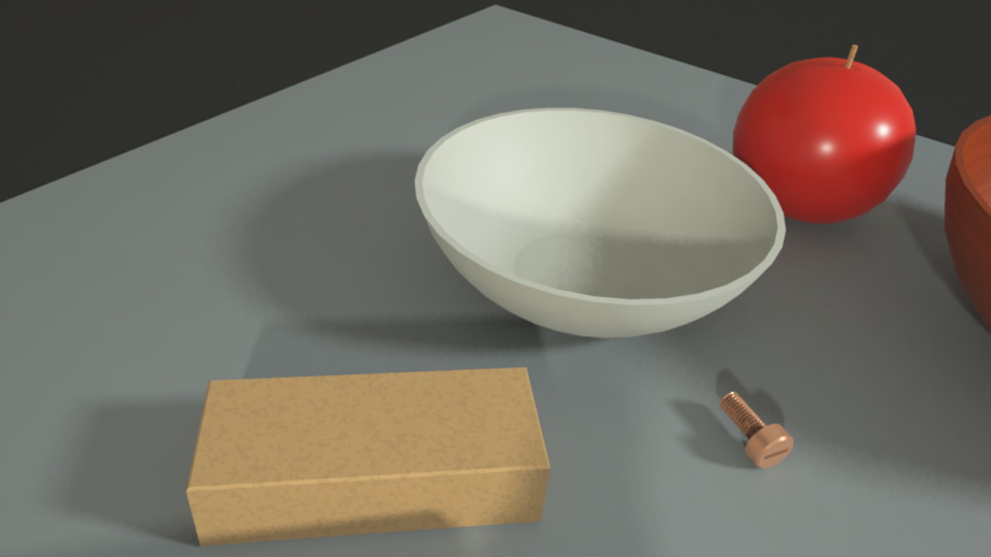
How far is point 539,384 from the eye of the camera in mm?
293

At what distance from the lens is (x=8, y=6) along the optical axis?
104.58 inches

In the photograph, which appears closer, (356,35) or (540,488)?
(540,488)

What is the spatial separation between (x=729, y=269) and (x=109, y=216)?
27.5 cm

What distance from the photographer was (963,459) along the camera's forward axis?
0.279 meters

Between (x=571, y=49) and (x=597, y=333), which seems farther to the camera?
(x=571, y=49)

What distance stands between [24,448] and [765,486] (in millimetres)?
242

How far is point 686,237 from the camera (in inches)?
13.97

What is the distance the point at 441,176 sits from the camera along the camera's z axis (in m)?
0.337

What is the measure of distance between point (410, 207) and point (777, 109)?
0.178m

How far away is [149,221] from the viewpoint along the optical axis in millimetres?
356

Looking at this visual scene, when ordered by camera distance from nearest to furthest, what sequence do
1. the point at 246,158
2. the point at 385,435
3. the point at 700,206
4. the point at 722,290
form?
the point at 385,435
the point at 722,290
the point at 700,206
the point at 246,158

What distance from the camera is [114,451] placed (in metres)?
0.254

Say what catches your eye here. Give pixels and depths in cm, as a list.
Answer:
- bowl (597, 219): 37.5 cm

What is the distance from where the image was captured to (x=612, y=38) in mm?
2854

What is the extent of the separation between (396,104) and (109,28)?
2.529 meters

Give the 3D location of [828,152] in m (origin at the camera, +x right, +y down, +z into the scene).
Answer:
(0.148, -0.056, 0.349)

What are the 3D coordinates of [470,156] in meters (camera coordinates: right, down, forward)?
(-0.011, -0.055, 0.355)
